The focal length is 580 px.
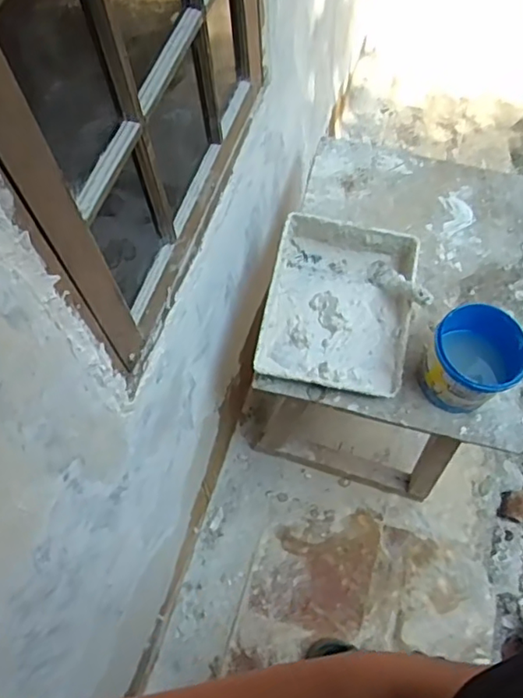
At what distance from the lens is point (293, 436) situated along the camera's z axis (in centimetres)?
152.6

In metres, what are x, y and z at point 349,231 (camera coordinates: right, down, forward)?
(0.184, -0.246, 1.204)

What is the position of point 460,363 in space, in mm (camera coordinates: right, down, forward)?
(363, 27, 1043)

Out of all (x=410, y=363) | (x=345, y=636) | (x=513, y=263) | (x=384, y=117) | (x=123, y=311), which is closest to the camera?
(x=123, y=311)

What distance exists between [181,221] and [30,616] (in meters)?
0.56

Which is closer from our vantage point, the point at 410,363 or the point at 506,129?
the point at 410,363

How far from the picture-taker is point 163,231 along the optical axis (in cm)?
83.5

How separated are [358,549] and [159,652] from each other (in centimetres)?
53.5

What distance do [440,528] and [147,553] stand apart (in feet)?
2.63

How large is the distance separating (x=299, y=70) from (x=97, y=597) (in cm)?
115.6

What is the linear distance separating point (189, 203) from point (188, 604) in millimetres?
1012

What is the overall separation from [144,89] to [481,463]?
1.34 metres

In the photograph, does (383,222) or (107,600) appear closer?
(107,600)

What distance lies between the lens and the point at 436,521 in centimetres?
152.2

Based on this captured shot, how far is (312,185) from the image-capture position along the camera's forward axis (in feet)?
4.53

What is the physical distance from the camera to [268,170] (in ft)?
4.25

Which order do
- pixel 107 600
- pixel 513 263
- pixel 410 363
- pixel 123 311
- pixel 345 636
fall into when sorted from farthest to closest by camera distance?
pixel 345 636, pixel 513 263, pixel 410 363, pixel 107 600, pixel 123 311

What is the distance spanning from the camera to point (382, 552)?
149.4cm

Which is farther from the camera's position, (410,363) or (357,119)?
(357,119)

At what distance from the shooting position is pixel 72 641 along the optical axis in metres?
0.86

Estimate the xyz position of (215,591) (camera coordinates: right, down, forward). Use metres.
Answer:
(-0.112, 0.600, 1.460)

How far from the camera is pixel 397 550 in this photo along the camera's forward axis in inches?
58.70

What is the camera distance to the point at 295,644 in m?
1.41
